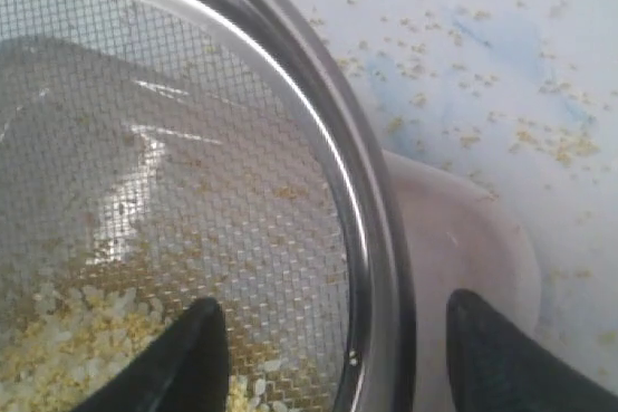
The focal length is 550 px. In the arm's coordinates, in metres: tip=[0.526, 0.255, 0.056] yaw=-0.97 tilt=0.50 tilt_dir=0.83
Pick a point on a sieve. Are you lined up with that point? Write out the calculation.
Sieve: at (173, 146)
Spot straight below the gripper: (342, 328)
Gap right in the image ≈ -0.051 m
Gap up in the image ≈ 0.052 m
Image right, in the arm's axes = (cos(yaw), sin(yaw)) = (cos(-0.97), sin(-0.97)) = (0.565, -0.825)
Image up, in the arm's axes = (-sin(yaw), cos(yaw)) = (0.825, 0.565)
Move = gap right × image right + gap up × image up = -0.051 × (0.565, -0.825) + 0.052 × (0.825, 0.565) = (0.014, 0.071) m
Target = tip + move = (0.526, 0.255) + (0.014, 0.071) = (0.540, 0.326) m
Distance to move = √(0.014² + 0.071²) = 0.072 m
Lined up (within 0.02 m)? 0.072 ≥ 0.02, so no
